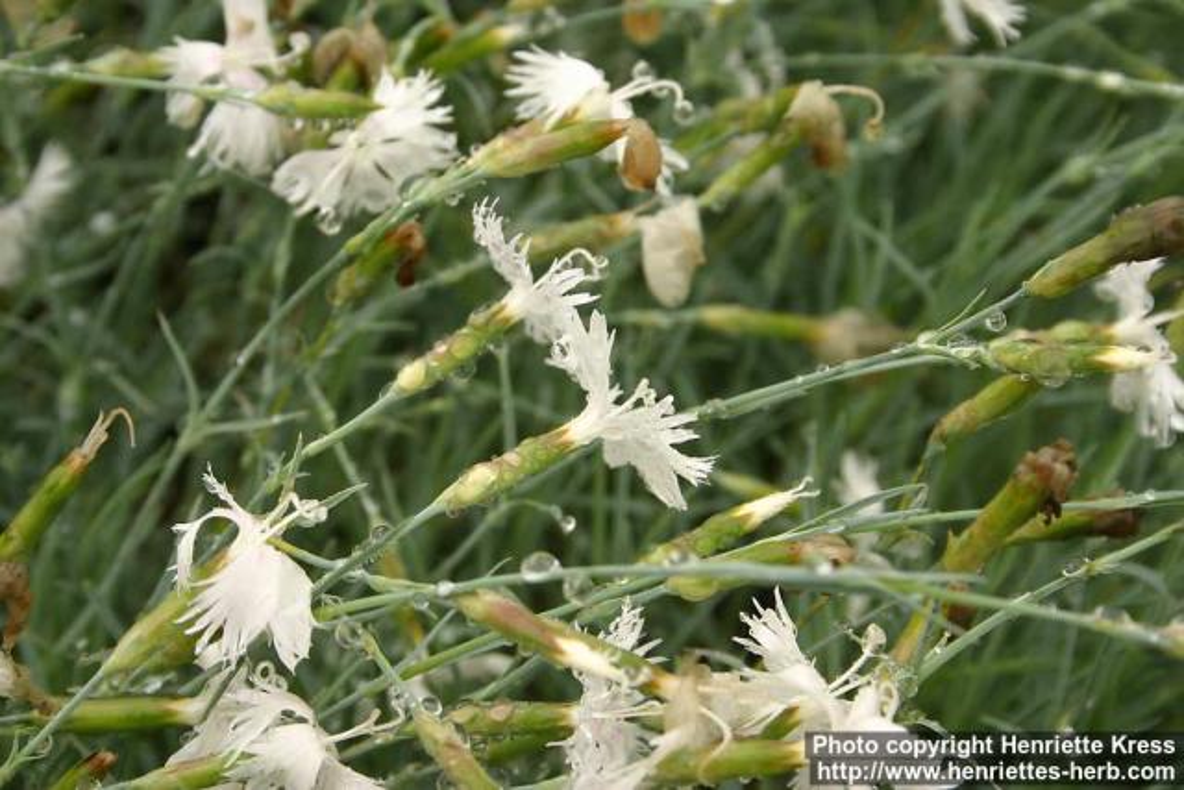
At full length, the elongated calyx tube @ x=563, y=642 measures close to 2.6 cm.
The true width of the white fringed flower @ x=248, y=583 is 1.9 cm.
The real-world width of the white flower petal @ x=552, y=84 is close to 1.0 cm.
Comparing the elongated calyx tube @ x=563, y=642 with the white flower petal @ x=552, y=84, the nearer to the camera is the elongated calyx tube.
